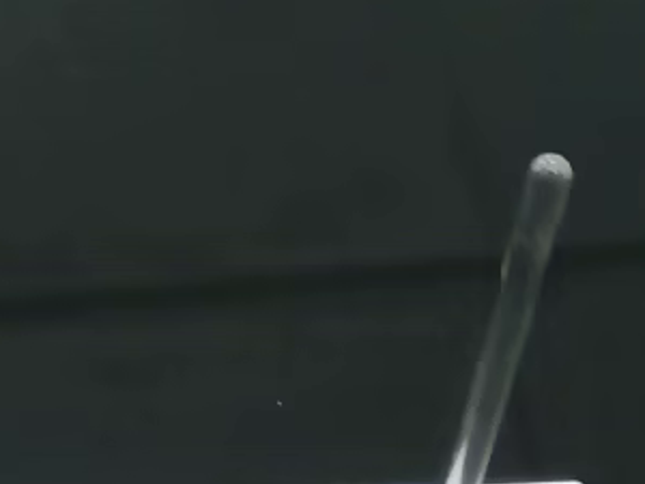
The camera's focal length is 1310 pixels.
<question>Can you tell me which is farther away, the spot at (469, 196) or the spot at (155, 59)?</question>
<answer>Between the spot at (469, 196) and the spot at (155, 59), the more distant from the lens is the spot at (155, 59).</answer>
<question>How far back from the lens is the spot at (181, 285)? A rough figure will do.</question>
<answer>The distance between the lens and the spot at (181, 285) is 607 mm.</answer>
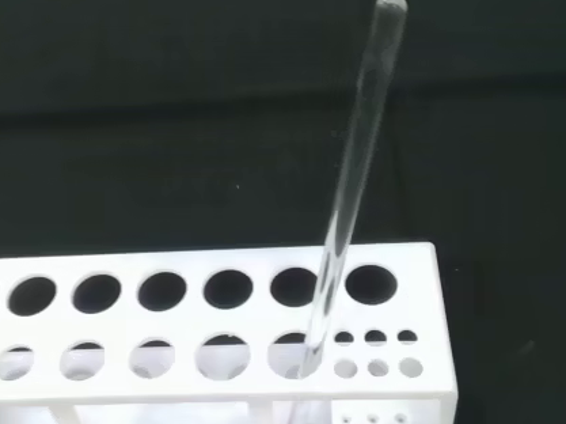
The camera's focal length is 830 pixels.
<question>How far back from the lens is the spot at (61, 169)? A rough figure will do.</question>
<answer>The distance between the lens and the spot at (61, 169) is 530 mm.</answer>
